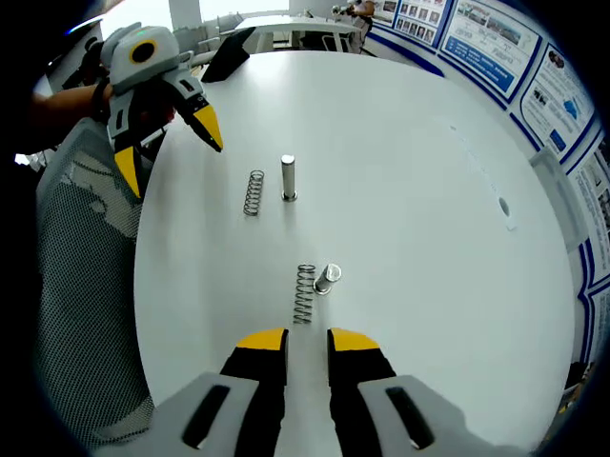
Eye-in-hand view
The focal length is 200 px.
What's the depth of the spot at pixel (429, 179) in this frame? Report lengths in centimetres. 24.2 cm
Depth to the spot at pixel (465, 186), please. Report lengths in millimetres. 248 mm
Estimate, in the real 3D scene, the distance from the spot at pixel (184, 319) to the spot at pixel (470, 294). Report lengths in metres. 0.314 m
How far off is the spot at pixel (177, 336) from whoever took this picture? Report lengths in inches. 5.7 in
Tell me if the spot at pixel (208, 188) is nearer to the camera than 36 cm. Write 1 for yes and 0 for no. 1
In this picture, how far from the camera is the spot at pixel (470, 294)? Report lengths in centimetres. 17.8 cm
